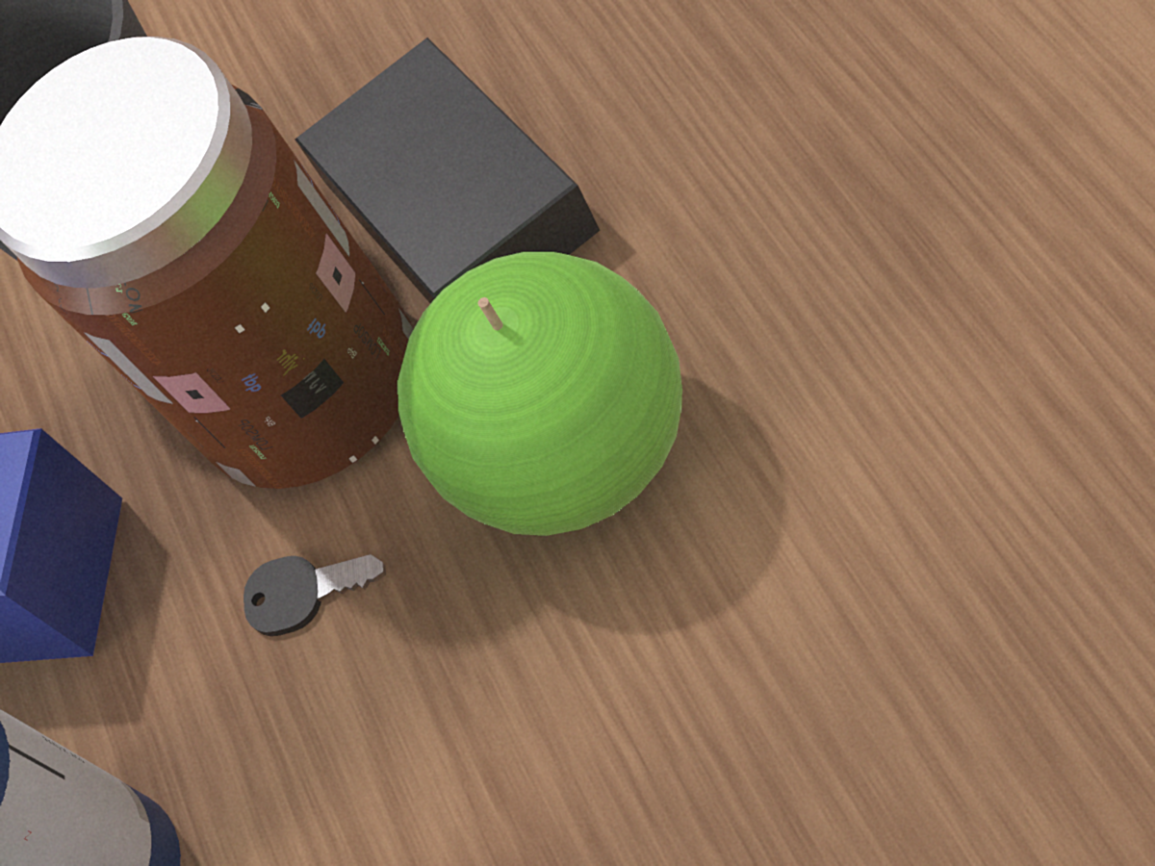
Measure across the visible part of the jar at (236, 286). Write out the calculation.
True size ≈ 12.5 cm
Edges: (34, 84), (384, 434)
Apparent size = √((384 − 34)² + (434 − 84)²) = 495 px
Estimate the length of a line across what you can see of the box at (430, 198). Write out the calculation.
True size ≈ 5.1 cm
Edges: (378, 244), (516, 124)
Apparent size = √((516 − 378)² + (244 − 124)²) = 183 px
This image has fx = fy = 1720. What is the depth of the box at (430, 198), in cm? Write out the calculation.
Distance = focal length × true size ÷ apparent size = 1720 × 5.1 ÷ 183 = 47.9 cm
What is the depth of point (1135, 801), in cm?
36.8
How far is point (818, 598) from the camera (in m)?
0.411
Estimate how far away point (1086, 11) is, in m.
0.469
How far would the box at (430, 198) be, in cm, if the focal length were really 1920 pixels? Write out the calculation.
Distance = focal length × true size ÷ apparent size = 1920 × 5.1 ÷ 183 = 53.5 cm
